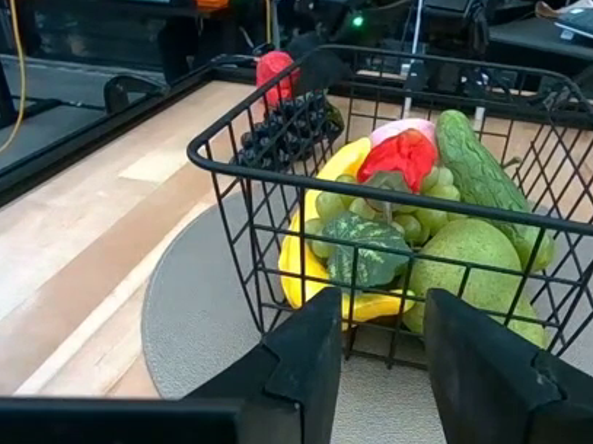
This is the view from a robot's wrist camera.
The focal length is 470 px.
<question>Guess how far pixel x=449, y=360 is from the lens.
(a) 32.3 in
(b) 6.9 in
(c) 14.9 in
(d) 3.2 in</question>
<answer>(d)</answer>
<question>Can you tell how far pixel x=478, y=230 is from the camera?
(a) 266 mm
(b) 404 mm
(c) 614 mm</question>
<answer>(a)</answer>
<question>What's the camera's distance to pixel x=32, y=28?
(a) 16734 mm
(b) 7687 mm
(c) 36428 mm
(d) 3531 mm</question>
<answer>(d)</answer>
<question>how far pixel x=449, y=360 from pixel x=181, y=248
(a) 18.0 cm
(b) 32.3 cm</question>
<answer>(b)</answer>
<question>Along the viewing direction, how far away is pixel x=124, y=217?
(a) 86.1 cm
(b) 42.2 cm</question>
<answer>(b)</answer>
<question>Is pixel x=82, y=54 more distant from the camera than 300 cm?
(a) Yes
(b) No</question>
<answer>(a)</answer>
